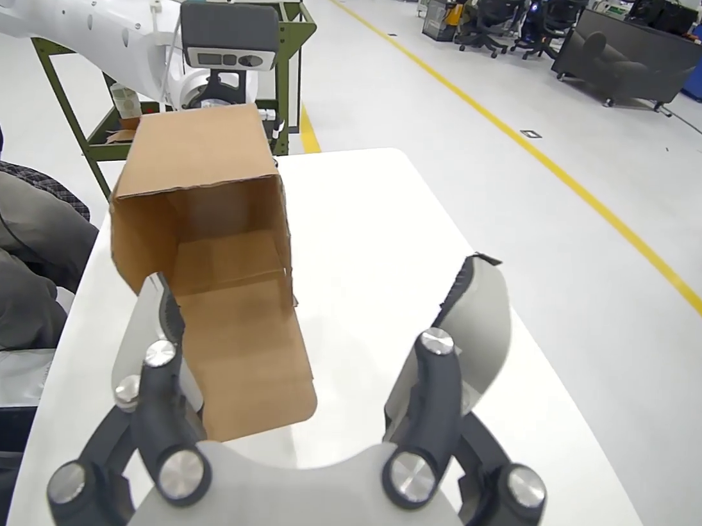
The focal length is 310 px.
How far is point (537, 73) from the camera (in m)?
2.739
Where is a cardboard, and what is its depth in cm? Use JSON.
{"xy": [196, 207], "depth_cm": 22.4}
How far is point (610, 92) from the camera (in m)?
2.239
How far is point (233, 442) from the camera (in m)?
0.311
